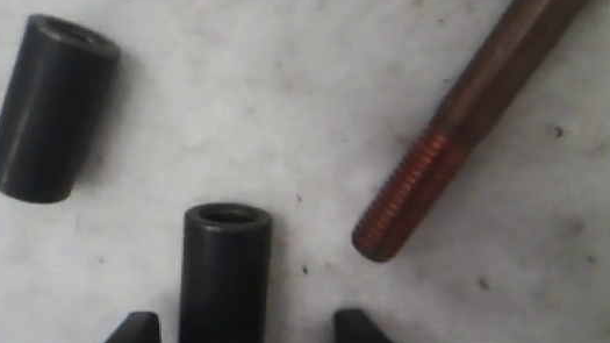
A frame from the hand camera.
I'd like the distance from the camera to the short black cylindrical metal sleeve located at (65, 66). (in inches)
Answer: 4 in
